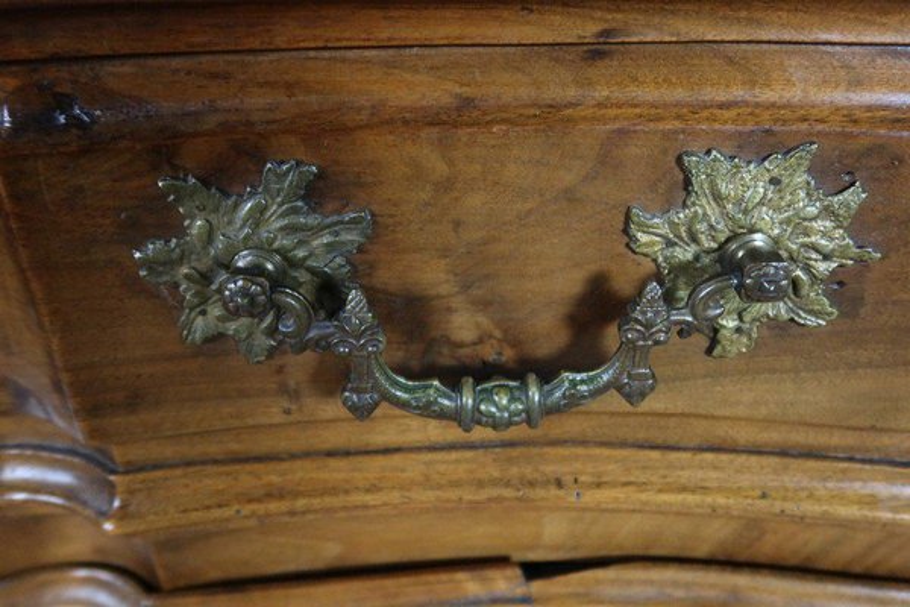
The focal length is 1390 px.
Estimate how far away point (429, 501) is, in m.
0.376
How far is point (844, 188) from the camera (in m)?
0.309
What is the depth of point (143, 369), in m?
0.346
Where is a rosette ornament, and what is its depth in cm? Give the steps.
Pixel: (754, 222)
Edge pixels: (630, 237), (878, 255)
Size in pixels = √((878 - 630)² + (255 - 237)²) = 249 px
Actual size ≈ 5.6 cm
Distance = focal length × actual size / size in pixels = 1390 × 5.6 / 249 = 31.3 cm
